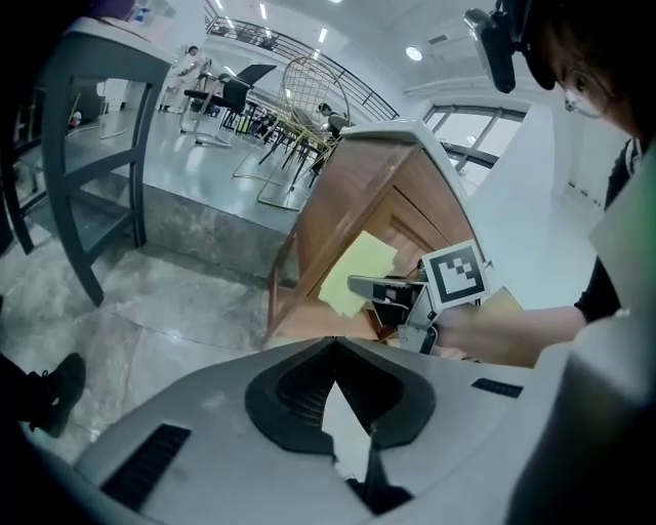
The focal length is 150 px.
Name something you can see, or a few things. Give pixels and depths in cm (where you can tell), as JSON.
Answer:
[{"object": "dark chair leg", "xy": [91, 174]}, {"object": "cabinet", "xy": [334, 215], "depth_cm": 31.7}, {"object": "cloth", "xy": [355, 273], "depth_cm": 25.0}]

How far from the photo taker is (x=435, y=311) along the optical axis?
147 mm

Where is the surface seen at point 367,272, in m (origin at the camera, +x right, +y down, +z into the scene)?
(0.058, 0.016, 0.245)

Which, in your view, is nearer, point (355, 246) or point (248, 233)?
point (355, 246)

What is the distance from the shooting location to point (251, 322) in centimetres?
58.2

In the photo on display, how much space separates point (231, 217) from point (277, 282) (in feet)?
1.054

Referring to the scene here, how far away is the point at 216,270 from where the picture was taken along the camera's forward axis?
646 mm

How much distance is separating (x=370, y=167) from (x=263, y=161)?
161.7cm

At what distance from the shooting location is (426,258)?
157 mm

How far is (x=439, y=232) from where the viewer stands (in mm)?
295

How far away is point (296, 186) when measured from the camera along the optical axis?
51.12 inches

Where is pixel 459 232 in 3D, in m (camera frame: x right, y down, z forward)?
(0.312, -0.073, 0.309)

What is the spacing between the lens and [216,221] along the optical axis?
53.5 centimetres

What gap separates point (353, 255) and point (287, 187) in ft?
3.782

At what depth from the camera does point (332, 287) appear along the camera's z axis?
0.267 meters

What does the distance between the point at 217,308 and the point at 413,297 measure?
687 mm

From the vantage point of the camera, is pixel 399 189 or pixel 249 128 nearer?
pixel 399 189

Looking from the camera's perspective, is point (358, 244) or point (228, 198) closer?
point (358, 244)
